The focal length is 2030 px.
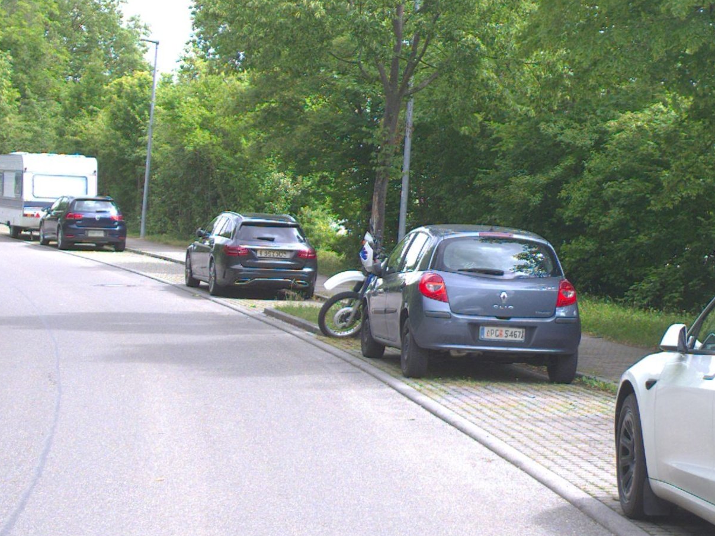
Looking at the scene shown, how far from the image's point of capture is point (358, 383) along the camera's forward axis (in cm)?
1894

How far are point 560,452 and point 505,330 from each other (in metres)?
5.39

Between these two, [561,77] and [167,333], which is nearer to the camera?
[167,333]

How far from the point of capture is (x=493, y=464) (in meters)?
13.2

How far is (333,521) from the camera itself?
10788 mm

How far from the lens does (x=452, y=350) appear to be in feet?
63.8

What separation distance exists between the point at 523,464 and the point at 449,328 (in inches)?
229

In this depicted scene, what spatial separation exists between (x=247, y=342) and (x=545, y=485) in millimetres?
12447

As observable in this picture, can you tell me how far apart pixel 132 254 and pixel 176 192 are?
556 inches

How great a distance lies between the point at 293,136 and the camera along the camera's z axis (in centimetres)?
4494

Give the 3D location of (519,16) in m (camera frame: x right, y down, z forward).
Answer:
(2.19, -3.38, 27.41)

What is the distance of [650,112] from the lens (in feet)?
105

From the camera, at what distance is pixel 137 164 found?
67.7 m

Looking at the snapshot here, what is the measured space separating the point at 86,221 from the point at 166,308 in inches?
908

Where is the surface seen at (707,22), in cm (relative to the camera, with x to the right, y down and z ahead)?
(349, -243, 2019)

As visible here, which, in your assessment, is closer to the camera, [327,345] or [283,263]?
[327,345]

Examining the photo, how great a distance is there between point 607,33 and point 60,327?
26.2 feet

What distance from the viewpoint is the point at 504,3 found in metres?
27.0

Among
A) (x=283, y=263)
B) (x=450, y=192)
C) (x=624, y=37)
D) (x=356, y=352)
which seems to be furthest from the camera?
(x=450, y=192)

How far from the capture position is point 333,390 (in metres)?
18.3

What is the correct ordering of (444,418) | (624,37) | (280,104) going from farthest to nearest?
1. (280,104)
2. (624,37)
3. (444,418)

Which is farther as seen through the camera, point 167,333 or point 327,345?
point 167,333

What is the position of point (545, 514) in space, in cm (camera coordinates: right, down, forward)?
(102, 133, 1098)
